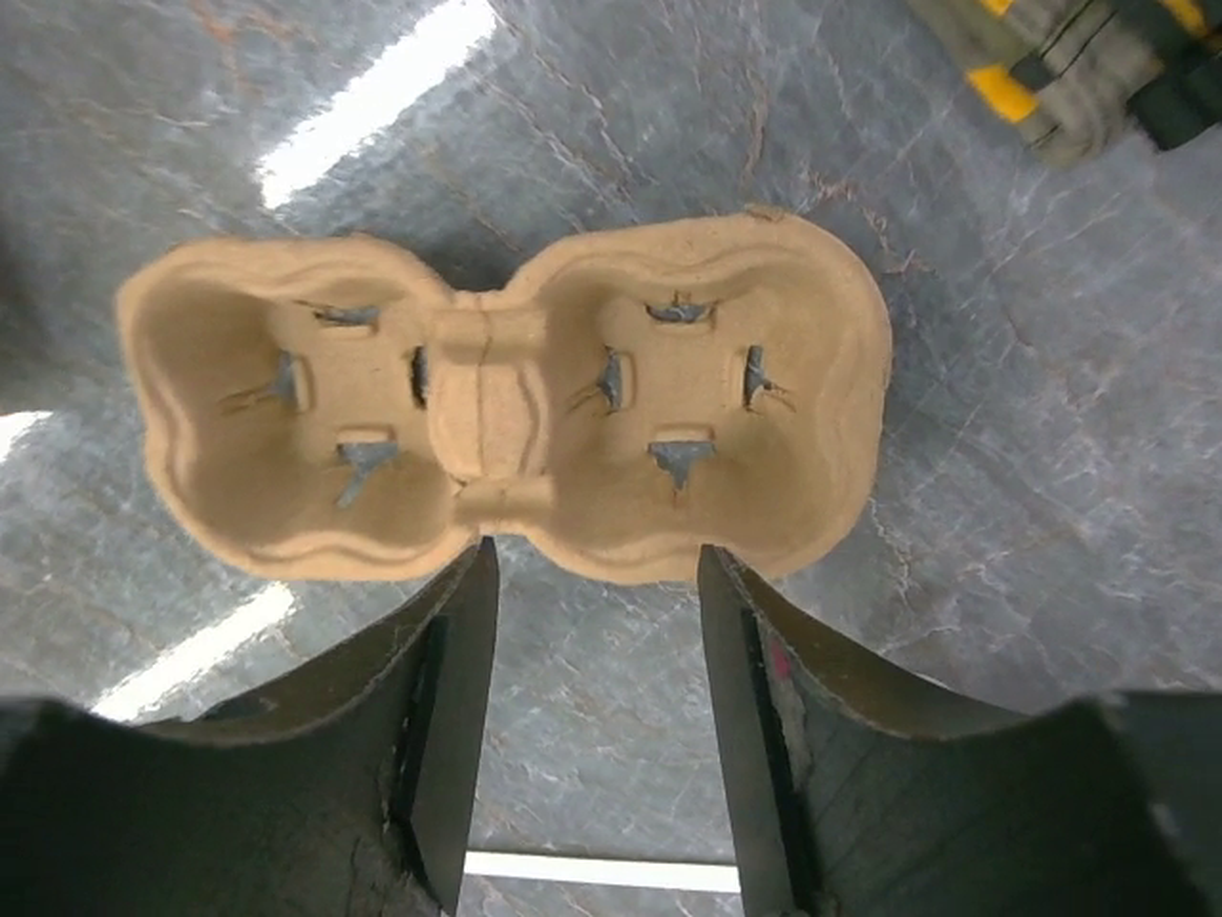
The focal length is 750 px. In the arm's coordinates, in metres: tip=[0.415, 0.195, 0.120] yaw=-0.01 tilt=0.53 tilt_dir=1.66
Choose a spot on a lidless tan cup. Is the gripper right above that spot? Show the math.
Lidless tan cup: pixel (669, 386)
Going straight down, the gripper lands at: (618, 417)
Offset right in the image ~ 0.017 m
Offset up in the image ~ 0.010 m
Image right, in the arm's axes = (cos(yaw), sin(yaw)) = (cos(-0.01), sin(-0.01)) = (1.000, -0.010)
Image up, in the arm's axes = (-sin(yaw), cos(yaw)) = (0.010, 1.000)
Move = offset right * image right + offset up * image up = 0.017 * (1.000, -0.010) + 0.010 * (0.010, 1.000) = (0.017, 0.010) m
New position = tip + move = (0.415, 0.195) + (0.017, 0.010) = (0.432, 0.205) m
Length of the move = sqrt(0.017**2 + 0.010**2) = 0.01972 m
Lined up (within 0.02 m)? 0.01972 < 0.02, so yes
